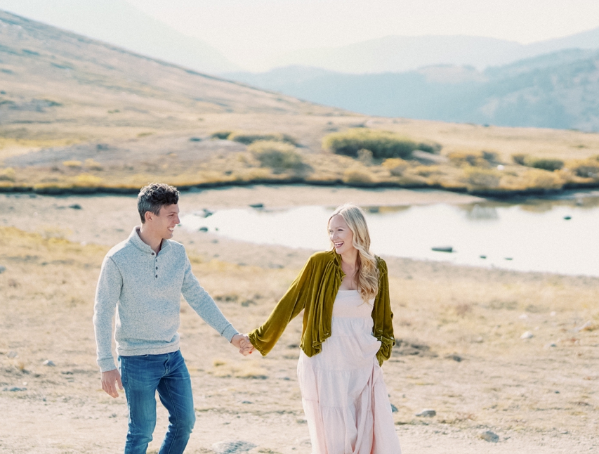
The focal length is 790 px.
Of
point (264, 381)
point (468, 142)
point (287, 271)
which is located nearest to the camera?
point (264, 381)

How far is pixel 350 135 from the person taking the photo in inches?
2247

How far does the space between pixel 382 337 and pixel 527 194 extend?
136ft

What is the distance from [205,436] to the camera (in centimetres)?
872

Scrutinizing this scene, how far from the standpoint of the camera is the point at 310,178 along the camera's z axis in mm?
45914

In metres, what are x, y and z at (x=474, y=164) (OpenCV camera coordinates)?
(12.08, -4.28, 55.15)

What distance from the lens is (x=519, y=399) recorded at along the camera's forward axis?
11.0 meters

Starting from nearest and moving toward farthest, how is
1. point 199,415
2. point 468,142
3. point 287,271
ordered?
point 199,415 → point 287,271 → point 468,142

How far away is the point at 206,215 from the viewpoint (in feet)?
114

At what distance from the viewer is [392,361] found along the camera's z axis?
12979 millimetres

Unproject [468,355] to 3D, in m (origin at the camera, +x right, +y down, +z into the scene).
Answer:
(2.92, 2.23, 13.60)

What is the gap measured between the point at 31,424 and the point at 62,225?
71.7ft

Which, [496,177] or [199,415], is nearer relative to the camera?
[199,415]

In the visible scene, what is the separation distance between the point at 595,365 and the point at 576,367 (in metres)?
0.29

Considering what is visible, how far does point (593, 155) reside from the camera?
6054cm

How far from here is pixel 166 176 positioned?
45475mm

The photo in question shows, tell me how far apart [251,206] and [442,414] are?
93.4 ft

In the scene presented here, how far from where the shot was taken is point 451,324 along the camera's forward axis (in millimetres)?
15559

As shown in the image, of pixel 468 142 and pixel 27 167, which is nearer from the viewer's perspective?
pixel 27 167

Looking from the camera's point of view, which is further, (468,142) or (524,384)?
(468,142)

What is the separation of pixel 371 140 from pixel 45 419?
47719 millimetres

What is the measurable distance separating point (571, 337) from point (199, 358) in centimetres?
674

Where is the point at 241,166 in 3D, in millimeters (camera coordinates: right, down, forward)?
(-3529, -3654, 47716)
